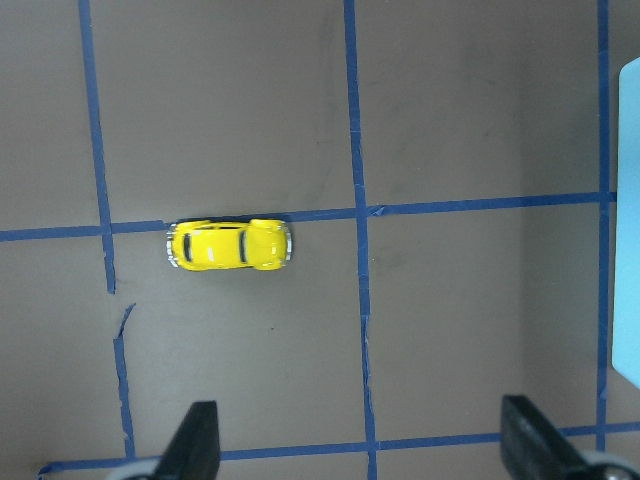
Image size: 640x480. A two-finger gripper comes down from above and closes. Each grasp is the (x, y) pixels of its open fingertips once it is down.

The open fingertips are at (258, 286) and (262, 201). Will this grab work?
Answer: Yes

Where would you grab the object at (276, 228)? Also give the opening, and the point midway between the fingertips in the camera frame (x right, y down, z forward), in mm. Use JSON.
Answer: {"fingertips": [[228, 212], [230, 275]], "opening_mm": 61, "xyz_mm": [-92, 7, 440]}

